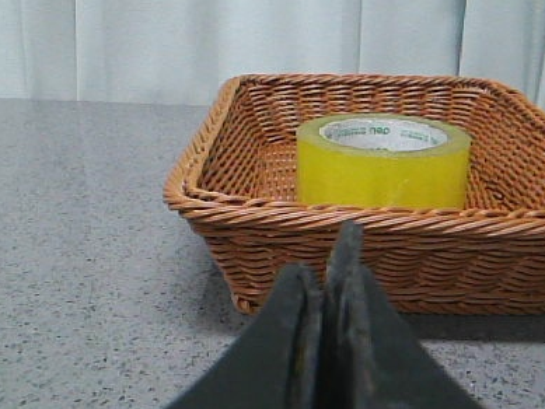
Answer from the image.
pixel (359, 285) camera range: 106mm
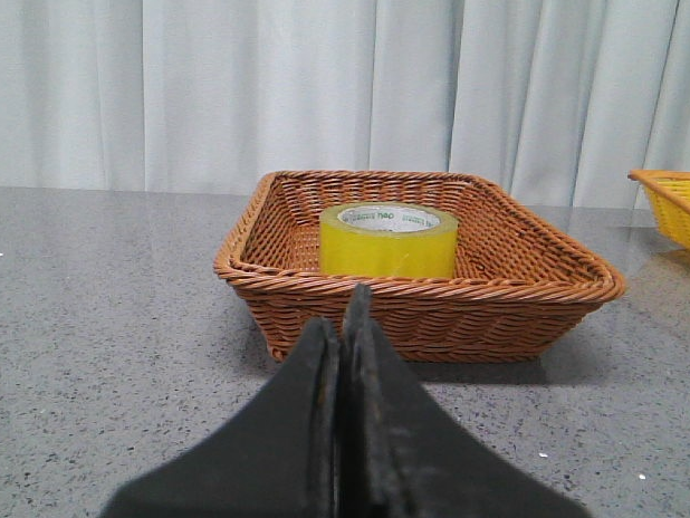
pixel (547, 468) camera range: 264mm
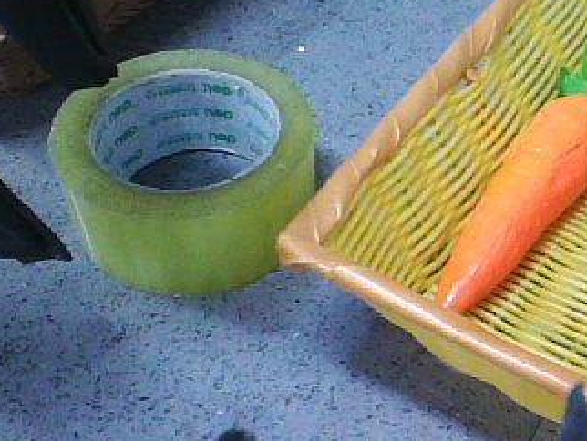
pixel (62, 112) camera range: 405mm
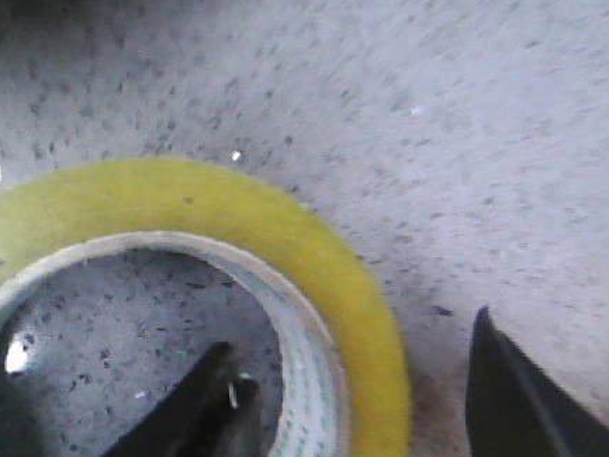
pixel (56, 291) camera range: 179mm
